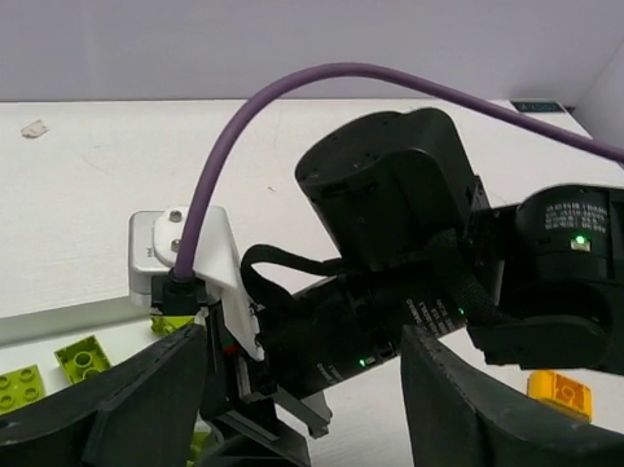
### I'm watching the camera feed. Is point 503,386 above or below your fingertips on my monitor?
Point 503,386 appears below the fingertips in the camera image.

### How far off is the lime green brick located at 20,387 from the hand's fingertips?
I'd put it at 31.3 cm.

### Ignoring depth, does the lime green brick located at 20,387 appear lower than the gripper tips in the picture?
Yes.

